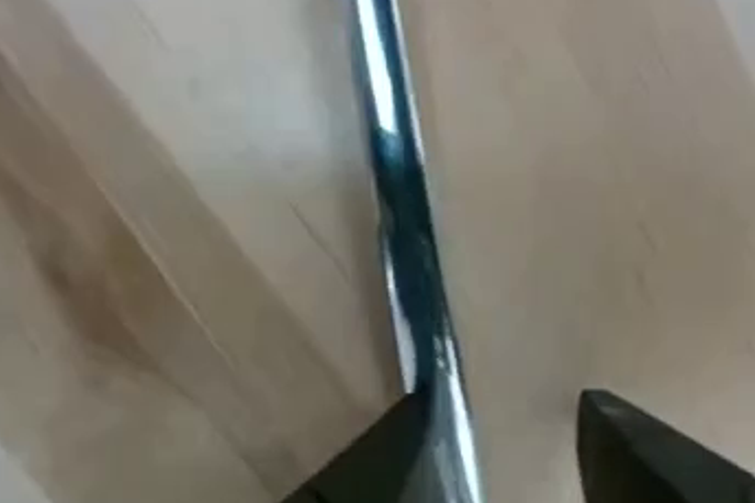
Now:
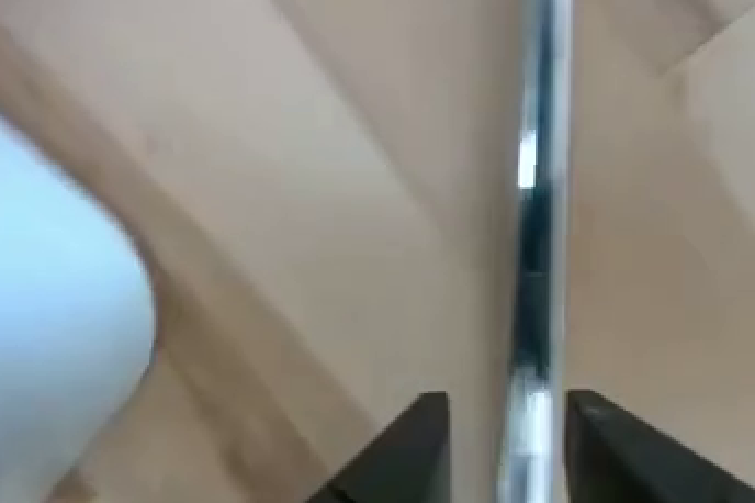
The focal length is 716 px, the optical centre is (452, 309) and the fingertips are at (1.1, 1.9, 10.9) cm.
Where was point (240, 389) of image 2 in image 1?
[57, 180]
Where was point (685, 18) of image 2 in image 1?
out of view
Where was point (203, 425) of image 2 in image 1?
[13, 222]
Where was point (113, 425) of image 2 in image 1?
out of view
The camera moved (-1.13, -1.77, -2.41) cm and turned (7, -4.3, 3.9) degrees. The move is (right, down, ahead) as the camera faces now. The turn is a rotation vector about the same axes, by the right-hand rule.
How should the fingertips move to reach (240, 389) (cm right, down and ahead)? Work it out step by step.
Match in image 1: (57, 180)
Lens distortion: small
With the camera's turn undone = (57, 180) rotated by (-7, 4.3, -3.9) degrees = (124, 296)
Shift in x = 124 - 240 = -116 px
Pixels from centre = 124 - 452 = -328 px
Depth = (focal length × move right - pixels from centre × move ahead) / shift = (716 × (-1.13) - (-328) × (-2.41)) / (-116) = (-809.08 - 790.48) / (-116) = -1599.56 / (-116) = 13.8 cm
Right of the camera = (x - centre x) × depth / focal length = (240 - 452) × 13.8 / 716 = -4.1 cm
Down from the camera = (y - centre y) × depth / focal length = (389 - 309) × 13.8 / 716 = 1.5 cm
From the fingertips = (right, down, depth) - fingertips = (-4.1, 1.5, 13.8) - (1.1, 1.9, 10.9) = (-5.2, -0.4, 2.9) cm
Between the fingers? no
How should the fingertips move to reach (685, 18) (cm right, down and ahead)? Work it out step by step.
Match in image 1: out of view, so can't triangulate
Depth ≈ 11.5 cm
Right of the camera = (x - centre x) × depth / focal length = (685 - 452) × 11.5 / 716 = 3.7 cm
Down from the camera = (y - centre y) × depth / focal length = (18 - 309) × 11.5 / 716 = -4.7 cm
From the fingertips = (right, down, depth) - fingertips = (3.7, -4.7, 11.5) - (1.1, 1.9, 10.9) = (2.6, -6.6, 0.6) cm
Between the fingers? no
